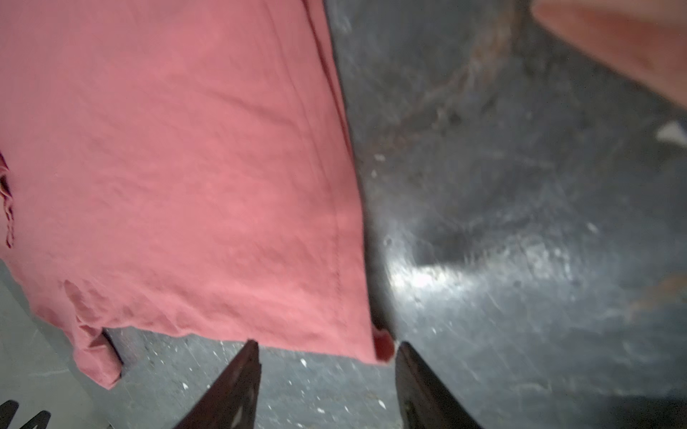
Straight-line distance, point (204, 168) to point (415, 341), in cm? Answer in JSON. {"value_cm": 15.3}
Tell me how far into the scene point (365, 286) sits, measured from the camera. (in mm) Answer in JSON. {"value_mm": 127}
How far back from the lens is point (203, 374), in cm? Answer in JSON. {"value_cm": 25.4}
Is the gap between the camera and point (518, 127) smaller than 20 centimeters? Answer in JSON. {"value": true}
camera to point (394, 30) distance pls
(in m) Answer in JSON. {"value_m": 0.087}
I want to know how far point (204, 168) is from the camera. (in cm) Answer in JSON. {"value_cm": 14.4}
